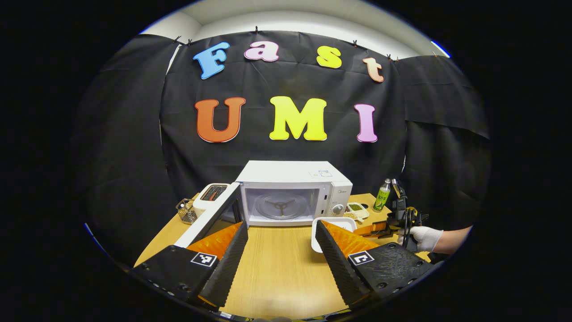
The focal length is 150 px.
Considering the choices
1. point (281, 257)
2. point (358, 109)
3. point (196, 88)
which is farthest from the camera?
point (358, 109)

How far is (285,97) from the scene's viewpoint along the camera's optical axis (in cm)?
75.8

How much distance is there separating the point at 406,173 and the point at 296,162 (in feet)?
2.931

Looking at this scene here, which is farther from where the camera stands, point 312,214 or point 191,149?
point 191,149

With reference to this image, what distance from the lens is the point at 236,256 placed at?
0.093 meters

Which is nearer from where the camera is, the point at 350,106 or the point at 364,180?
the point at 350,106

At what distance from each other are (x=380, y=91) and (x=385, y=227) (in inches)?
39.05

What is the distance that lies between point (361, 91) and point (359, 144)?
0.427 metres

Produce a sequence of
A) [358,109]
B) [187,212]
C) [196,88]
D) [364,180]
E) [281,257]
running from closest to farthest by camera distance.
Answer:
[281,257], [187,212], [196,88], [358,109], [364,180]

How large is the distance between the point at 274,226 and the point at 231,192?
0.277 meters

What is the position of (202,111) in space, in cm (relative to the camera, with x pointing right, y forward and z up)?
(-47.9, 68.7, 35.2)

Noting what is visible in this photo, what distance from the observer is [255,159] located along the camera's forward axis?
815 millimetres

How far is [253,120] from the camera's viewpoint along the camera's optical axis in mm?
764

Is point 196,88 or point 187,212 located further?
point 196,88

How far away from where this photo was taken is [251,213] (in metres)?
0.557

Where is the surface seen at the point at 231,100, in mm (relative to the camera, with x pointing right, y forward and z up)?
(-305, 708, 412)

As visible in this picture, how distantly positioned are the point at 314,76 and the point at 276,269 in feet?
3.587

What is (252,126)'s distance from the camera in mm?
772

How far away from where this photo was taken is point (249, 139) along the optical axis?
78.5 centimetres

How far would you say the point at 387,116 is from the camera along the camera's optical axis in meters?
0.783

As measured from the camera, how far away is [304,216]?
55.4cm

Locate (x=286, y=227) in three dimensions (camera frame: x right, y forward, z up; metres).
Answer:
(0.008, 0.532, -0.295)

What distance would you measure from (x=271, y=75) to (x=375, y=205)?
1010 millimetres
